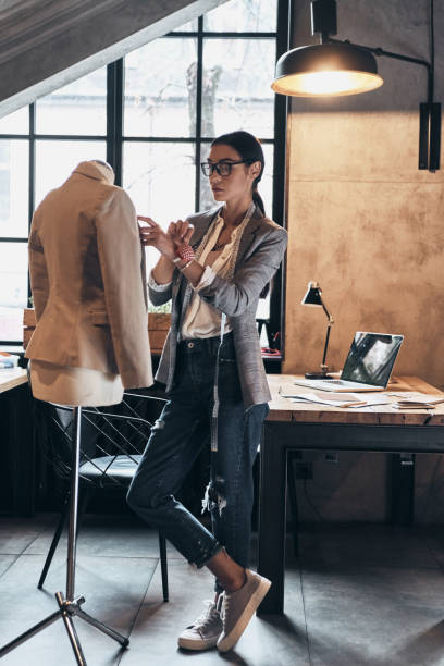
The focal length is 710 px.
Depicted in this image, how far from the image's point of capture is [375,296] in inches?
151

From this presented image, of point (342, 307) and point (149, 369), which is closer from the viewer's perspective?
point (149, 369)

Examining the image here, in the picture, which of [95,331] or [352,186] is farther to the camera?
[352,186]

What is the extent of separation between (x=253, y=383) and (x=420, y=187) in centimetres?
200

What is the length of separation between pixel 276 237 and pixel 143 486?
971mm

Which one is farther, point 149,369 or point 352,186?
point 352,186

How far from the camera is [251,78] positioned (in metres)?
4.03

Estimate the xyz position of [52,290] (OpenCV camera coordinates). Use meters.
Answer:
(-0.51, -0.13, 2.13)

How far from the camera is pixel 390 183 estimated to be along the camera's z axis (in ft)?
12.5

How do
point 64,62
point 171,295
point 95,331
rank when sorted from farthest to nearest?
point 64,62 → point 171,295 → point 95,331

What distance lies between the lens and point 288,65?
9.49ft

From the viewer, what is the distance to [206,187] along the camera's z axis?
411cm

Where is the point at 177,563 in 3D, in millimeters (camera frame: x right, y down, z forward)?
(-206, 1076, 3299)

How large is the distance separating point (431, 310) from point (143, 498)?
213 centimetres

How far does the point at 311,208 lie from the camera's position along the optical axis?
383cm

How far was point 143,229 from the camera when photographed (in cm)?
221

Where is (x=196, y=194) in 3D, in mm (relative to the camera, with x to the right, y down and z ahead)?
(-149, -807, 4105)

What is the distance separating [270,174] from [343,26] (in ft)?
2.86

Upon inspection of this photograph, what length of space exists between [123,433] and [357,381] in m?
1.35

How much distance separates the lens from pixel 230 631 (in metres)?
2.44

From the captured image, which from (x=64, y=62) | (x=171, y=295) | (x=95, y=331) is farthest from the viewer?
(x=64, y=62)

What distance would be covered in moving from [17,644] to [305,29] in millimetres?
3258

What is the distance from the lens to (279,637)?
2.56m
